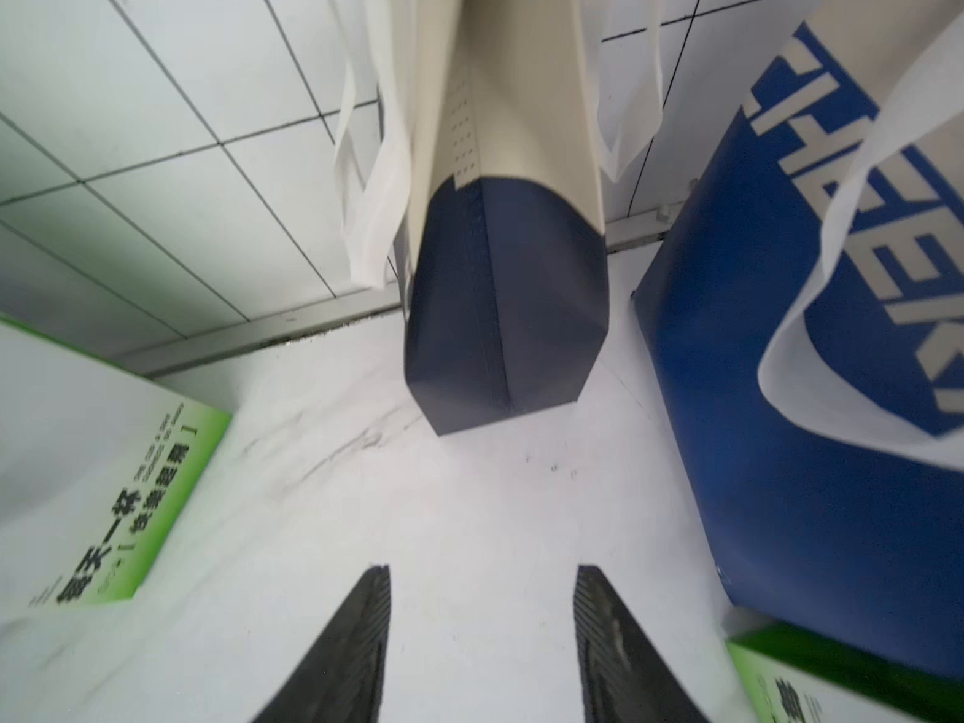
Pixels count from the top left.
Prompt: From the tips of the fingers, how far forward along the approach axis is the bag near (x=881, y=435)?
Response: ~36 mm.

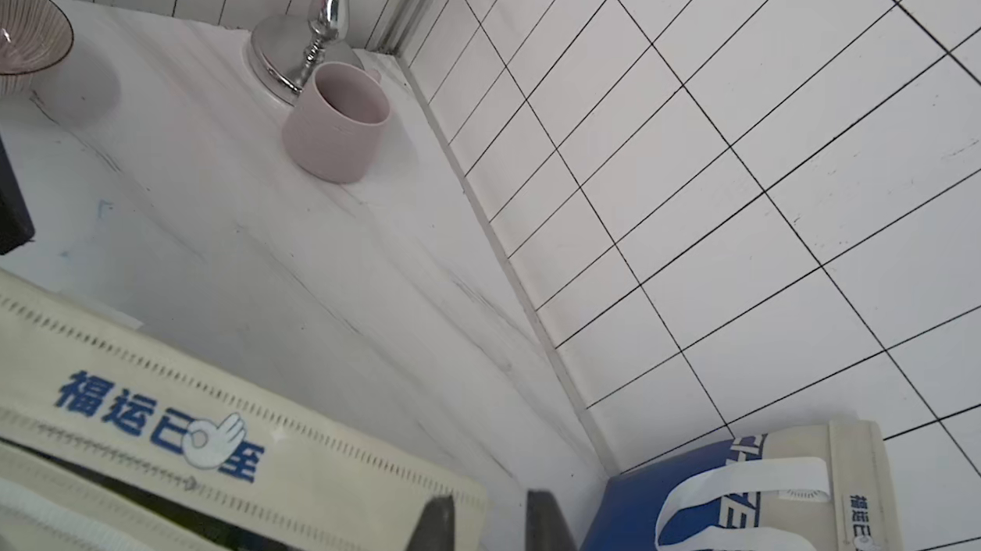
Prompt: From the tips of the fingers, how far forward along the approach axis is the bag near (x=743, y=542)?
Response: ~175 mm.

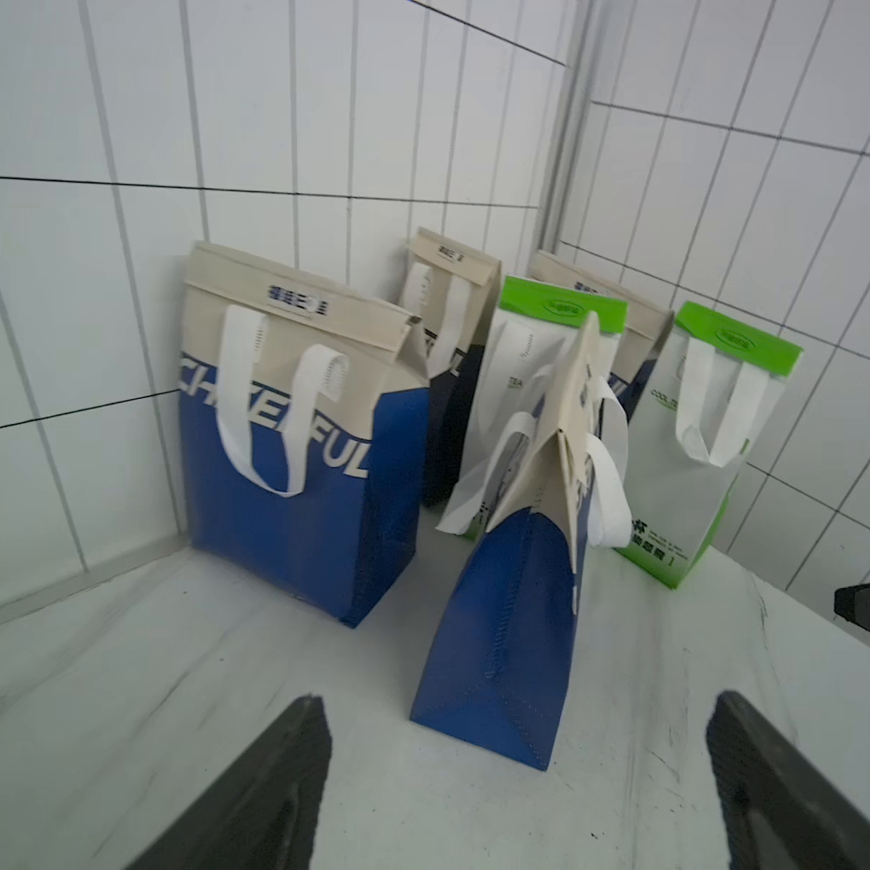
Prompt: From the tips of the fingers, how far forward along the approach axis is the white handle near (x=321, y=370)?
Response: ~273 mm.

